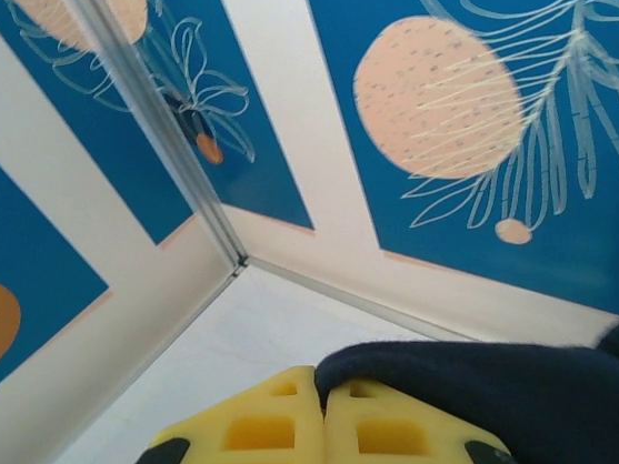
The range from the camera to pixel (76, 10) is 634 mm.
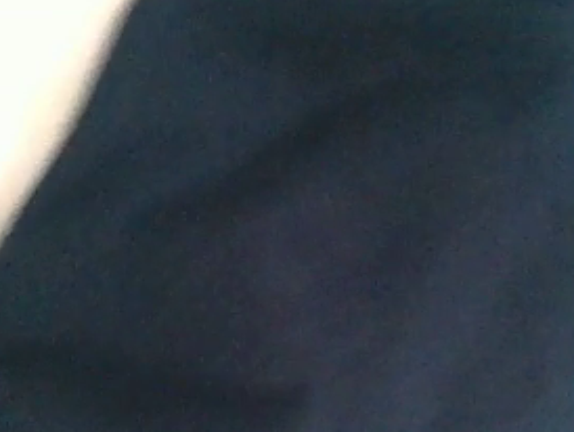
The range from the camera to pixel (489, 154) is 189 mm.
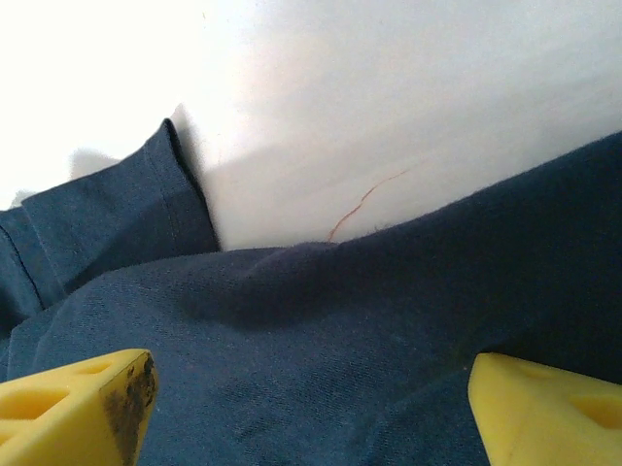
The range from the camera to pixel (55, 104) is 193 mm.
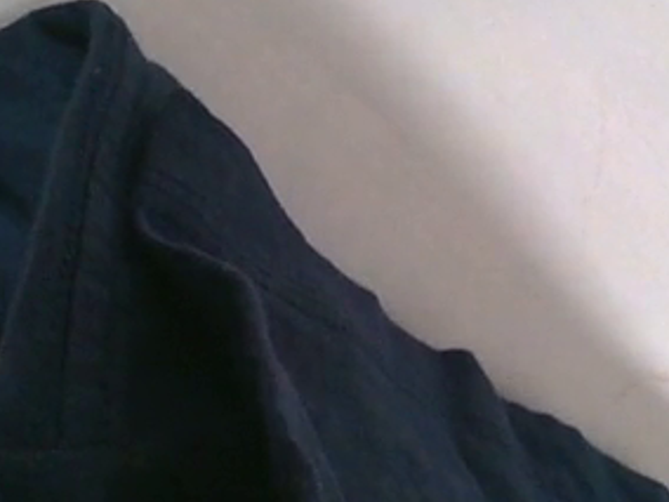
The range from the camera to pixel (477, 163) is 226 mm.
